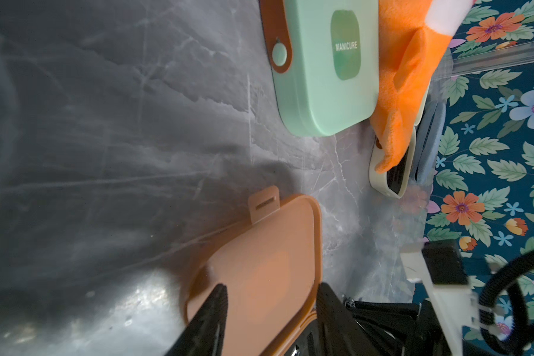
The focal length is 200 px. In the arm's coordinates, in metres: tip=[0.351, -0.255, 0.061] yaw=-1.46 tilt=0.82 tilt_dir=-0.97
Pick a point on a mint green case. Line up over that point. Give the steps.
Mint green case: at (327, 87)
Spot straight below the gripper: (235, 263)
Error right in the image ≈ 0.062 m
Error up in the image ≈ 0.103 m
Image right, in the arm's axes = (cos(yaw), sin(yaw)) = (cos(-1.46), sin(-1.46)) = (0.111, -0.994)
Image up, in the arm's axes = (-sin(yaw), cos(yaw)) = (0.994, 0.111)
Move = error right * image right + error up * image up = 0.062 * (0.111, -0.994) + 0.103 * (0.994, 0.111) = (0.109, -0.050) m
Target = tip + move = (0.351, -0.255) + (0.109, -0.050) = (0.460, -0.305) m
Distance to move = sqrt(0.109^2 + (-0.050)^2) = 0.120 m
Lined up before moving (within 0.02 m)? 0.120 >= 0.02, so no
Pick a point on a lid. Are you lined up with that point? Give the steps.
Lid: at (266, 265)
Spot straight below the gripper: (235, 263)
Error right in the image ≈ 0.023 m
Error up in the image ≈ -0.010 m
Image right, in the arm's axes = (cos(yaw), sin(yaw)) = (cos(-1.46), sin(-1.46)) = (0.111, -0.994)
Image up, in the arm's axes = (-sin(yaw), cos(yaw)) = (0.994, 0.111)
Move = error right * image right + error up * image up = 0.023 * (0.111, -0.994) + (-0.010) * (0.994, 0.111) = (-0.007, -0.024) m
Target = tip + move = (0.351, -0.255) + (-0.007, -0.024) = (0.344, -0.279) m
Distance to move = sqrt((-0.007)^2 + (-0.024)^2) = 0.025 m
Lined up (within 0.02 m)? 0.025 >= 0.02, so no
